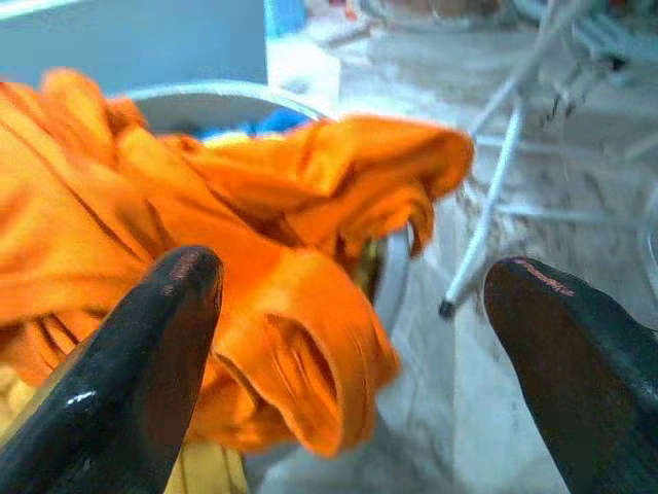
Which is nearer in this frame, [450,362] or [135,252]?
[135,252]

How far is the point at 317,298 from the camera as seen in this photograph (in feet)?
0.529

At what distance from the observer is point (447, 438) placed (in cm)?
79.2

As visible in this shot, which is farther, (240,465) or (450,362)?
(450,362)

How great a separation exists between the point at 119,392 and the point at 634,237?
1290mm

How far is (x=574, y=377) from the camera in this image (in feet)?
0.233

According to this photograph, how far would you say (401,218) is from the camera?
280mm

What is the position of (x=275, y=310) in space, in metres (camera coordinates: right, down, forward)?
(-0.022, 0.023, 0.157)

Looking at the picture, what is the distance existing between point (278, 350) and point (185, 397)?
81mm

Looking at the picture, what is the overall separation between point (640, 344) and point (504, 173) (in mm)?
867

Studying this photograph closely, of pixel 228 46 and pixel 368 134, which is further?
pixel 228 46

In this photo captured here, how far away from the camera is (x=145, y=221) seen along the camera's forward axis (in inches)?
7.56

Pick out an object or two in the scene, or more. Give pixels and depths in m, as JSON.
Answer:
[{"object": "orange garment", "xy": [307, 350], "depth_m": 0.161}]

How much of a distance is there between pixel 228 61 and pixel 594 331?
0.481m

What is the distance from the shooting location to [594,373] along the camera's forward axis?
66mm

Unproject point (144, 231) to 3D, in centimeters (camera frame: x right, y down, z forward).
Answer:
(-8.7, -0.9, 19.1)

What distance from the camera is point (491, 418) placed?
0.815m

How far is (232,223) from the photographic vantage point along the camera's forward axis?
0.750 ft
